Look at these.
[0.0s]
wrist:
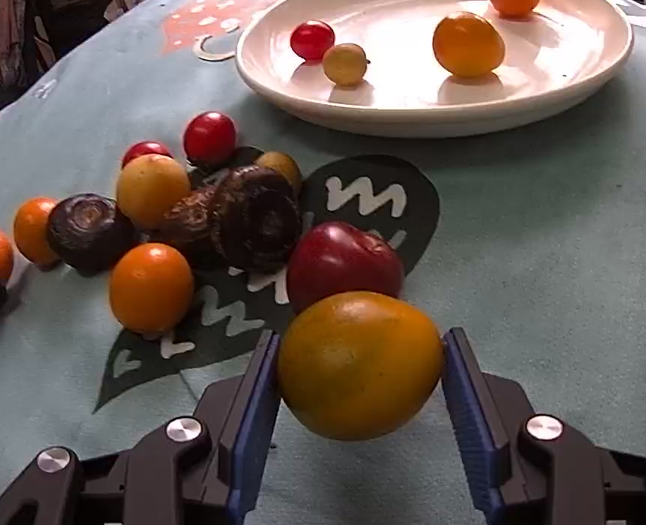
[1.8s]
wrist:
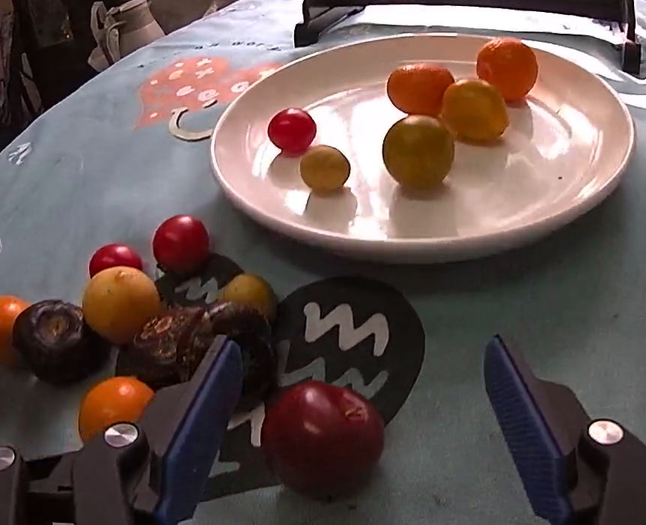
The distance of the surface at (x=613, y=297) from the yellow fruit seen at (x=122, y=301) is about 8.5 inches.
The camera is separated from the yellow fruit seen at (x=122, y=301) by 7.7 inches.
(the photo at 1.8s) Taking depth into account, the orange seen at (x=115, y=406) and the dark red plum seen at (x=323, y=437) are 3.2 inches apart.
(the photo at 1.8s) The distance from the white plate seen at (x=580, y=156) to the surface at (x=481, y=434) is 6.9 inches.
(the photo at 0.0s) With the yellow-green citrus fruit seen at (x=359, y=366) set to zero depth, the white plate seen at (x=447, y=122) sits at 3.3 inches.
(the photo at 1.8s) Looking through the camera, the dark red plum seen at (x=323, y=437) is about 5.1 inches away.
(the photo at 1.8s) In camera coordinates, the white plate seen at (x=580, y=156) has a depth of 9.1 inches.
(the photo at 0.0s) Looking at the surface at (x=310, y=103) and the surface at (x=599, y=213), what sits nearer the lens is the surface at (x=599, y=213).
